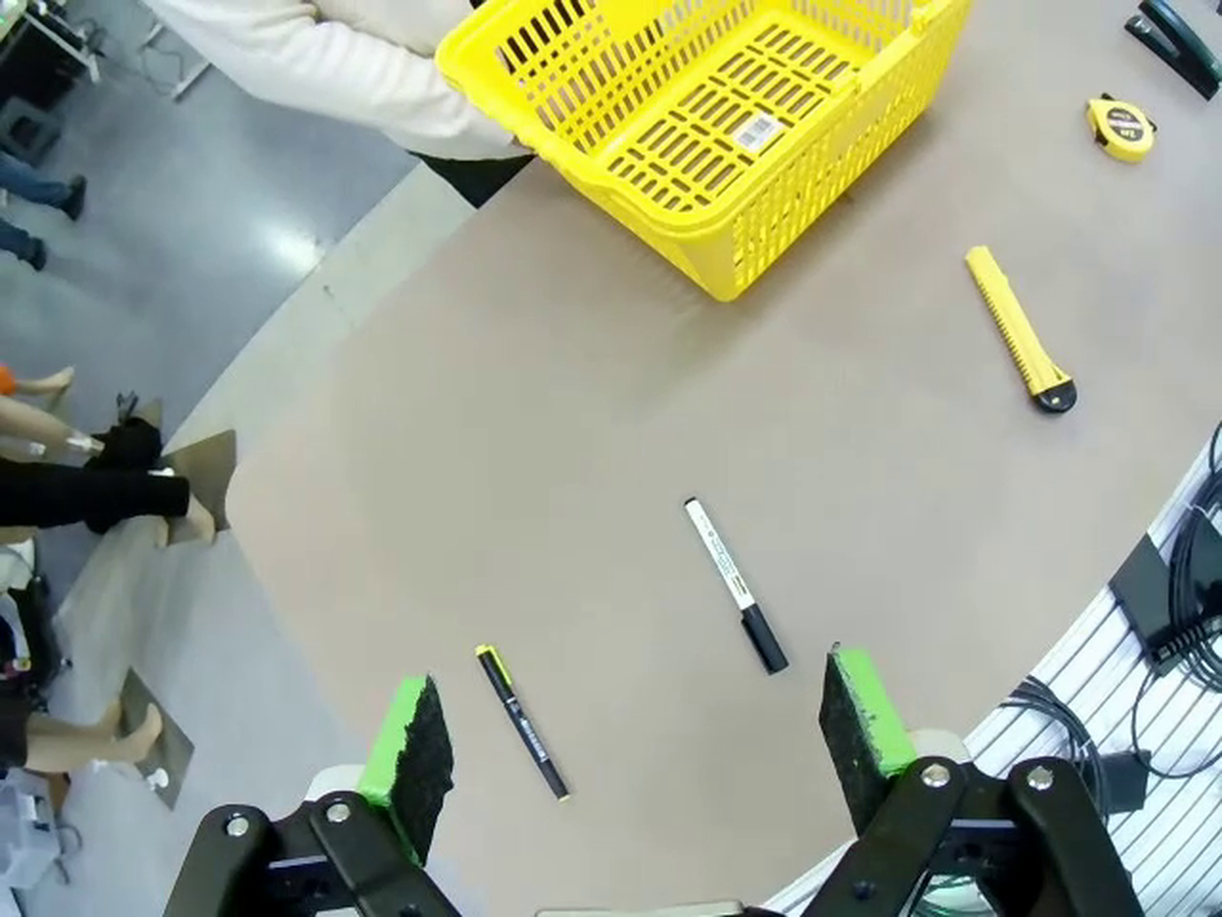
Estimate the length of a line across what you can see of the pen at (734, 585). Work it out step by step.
True size: about 13.7 cm
Edges: (690, 499), (779, 670)
Size in the image = sqrt((779 - 690)^2 + (670 - 499)^2) = 193 px
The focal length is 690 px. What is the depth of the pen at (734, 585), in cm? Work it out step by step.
Depth = focal length * true size / size in the image = 690 * 13.7 / 193 = 49.0 cm
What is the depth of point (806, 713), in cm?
44.8
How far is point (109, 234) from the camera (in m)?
2.269
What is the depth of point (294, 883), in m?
0.095
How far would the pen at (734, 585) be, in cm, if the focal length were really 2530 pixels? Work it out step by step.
Depth = focal length * true size / size in the image = 2530 * 13.7 / 193 = 179.6 cm
